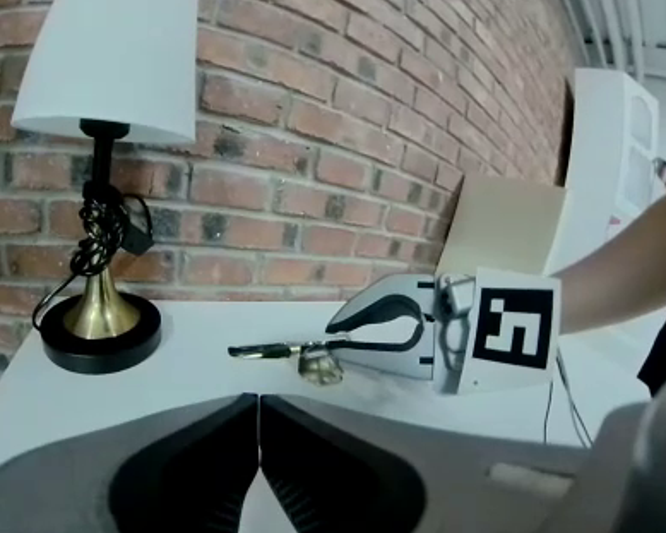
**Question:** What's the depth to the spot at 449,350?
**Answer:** 8.2 in

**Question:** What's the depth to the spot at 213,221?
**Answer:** 12.5 in

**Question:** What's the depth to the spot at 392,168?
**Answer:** 18.7 in

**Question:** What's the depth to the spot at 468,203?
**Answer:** 24.0 in

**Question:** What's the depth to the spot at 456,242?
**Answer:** 24.8 in

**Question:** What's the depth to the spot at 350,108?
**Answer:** 15.0 in

